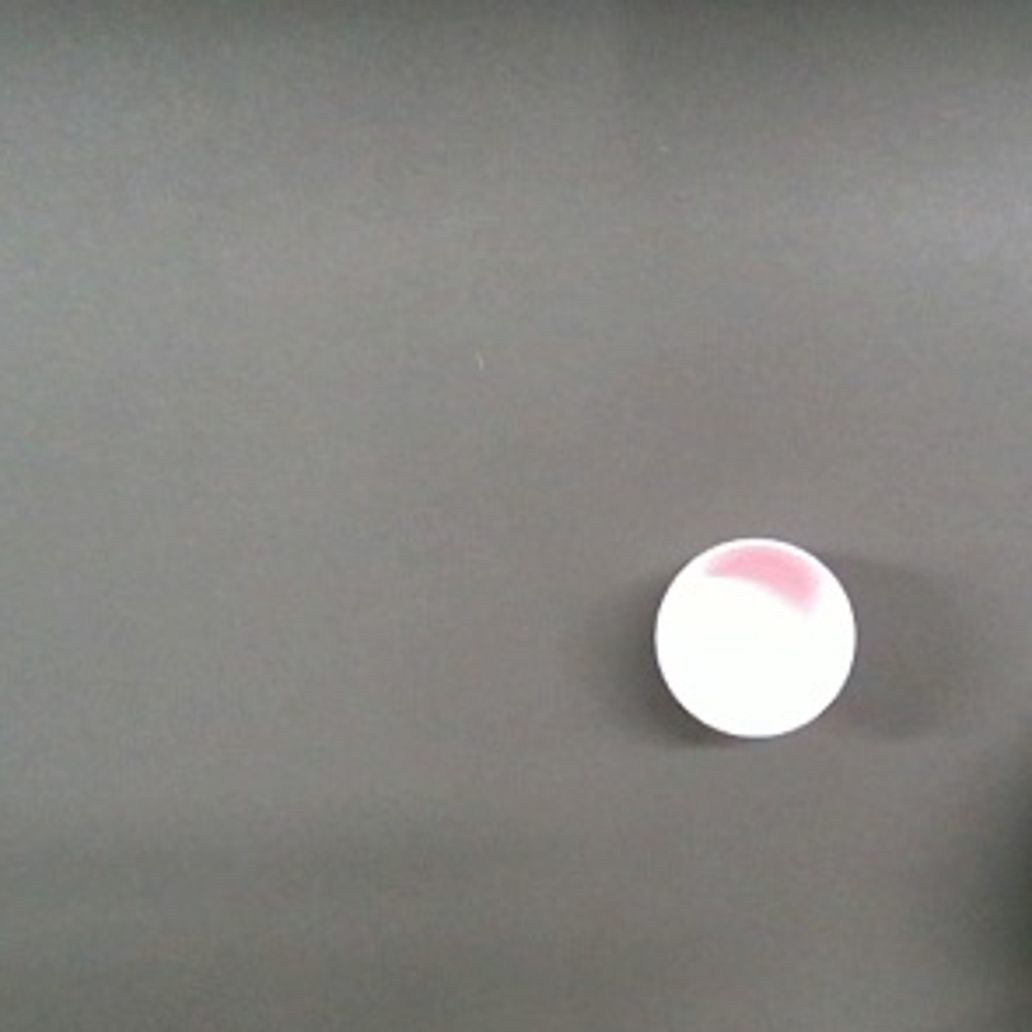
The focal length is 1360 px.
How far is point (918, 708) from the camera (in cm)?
60.5
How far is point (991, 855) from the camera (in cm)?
61.5
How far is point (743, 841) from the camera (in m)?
0.618
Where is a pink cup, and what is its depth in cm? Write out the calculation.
Location: (757, 638)
Edge pixels: (652, 640), (855, 640)
Size in the image = 855 - 652 = 203 px
Actual size ≈ 7.9 cm
Depth = focal length × actual size / size in the image = 1360 × 7.9 / 203 = 52.9 cm
